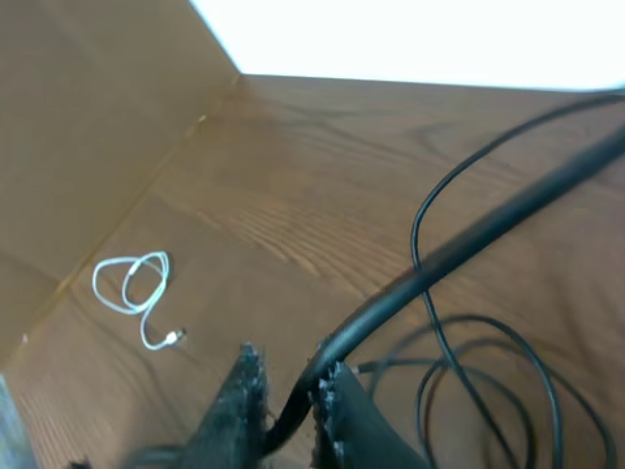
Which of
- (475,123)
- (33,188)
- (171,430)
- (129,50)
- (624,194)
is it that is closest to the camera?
(624,194)

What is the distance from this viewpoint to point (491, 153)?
53.5 centimetres

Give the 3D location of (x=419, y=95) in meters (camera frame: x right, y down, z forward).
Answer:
(0.160, -0.208, 0.647)

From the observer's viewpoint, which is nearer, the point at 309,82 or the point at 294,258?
the point at 294,258

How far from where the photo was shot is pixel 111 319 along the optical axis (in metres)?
0.70

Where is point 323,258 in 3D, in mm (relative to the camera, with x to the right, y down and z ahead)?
(14, 32, 564)

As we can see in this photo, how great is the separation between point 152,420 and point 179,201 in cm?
39.9

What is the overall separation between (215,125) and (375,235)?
0.50 metres

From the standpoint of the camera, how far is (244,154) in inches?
30.57

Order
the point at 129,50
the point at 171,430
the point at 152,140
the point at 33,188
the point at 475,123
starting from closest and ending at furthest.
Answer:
the point at 171,430, the point at 475,123, the point at 33,188, the point at 129,50, the point at 152,140

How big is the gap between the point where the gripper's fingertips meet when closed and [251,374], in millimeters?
16

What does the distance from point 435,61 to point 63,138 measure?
65.0 cm

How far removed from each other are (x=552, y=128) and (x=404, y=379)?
34.0 centimetres

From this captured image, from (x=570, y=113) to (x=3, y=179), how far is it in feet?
2.81

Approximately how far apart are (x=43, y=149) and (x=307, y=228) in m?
0.51

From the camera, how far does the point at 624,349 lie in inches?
14.65

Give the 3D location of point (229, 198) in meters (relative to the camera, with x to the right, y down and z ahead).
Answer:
(-0.144, -0.062, 0.727)

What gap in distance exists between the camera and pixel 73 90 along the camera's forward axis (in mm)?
730

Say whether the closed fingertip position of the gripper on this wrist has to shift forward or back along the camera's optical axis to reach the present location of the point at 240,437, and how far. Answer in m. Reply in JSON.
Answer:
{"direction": "back", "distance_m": 0.032}

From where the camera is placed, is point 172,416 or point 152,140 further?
point 152,140

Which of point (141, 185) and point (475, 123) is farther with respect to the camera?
point (141, 185)

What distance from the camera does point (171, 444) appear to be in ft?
1.69

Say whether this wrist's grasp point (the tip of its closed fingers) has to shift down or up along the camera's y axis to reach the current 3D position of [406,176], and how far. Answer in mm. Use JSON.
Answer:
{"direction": "up", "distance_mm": 112}

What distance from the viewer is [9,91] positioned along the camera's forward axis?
2.166 ft

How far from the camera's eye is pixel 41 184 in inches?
28.88

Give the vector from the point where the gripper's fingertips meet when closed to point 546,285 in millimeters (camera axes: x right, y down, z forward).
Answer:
(233, 15, 331)

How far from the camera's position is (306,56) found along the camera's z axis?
77.6 centimetres
